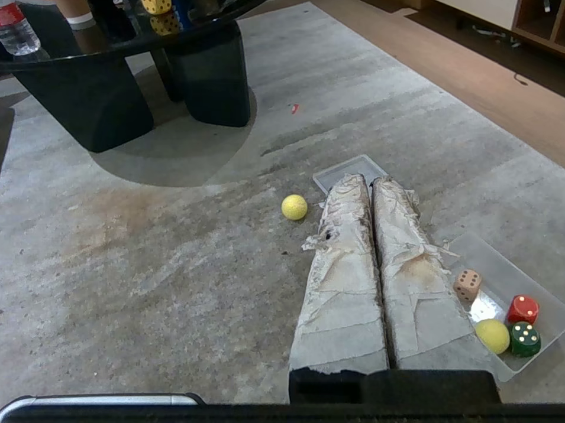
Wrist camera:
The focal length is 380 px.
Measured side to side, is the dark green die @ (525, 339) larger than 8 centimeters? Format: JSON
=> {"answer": false}
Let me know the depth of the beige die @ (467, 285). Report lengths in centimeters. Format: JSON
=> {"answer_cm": 76.8}
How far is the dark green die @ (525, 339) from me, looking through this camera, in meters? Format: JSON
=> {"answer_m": 0.676}
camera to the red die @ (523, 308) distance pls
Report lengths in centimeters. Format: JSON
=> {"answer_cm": 71.9}
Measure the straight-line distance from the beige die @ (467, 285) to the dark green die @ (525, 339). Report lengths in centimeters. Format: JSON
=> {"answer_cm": 14.3}
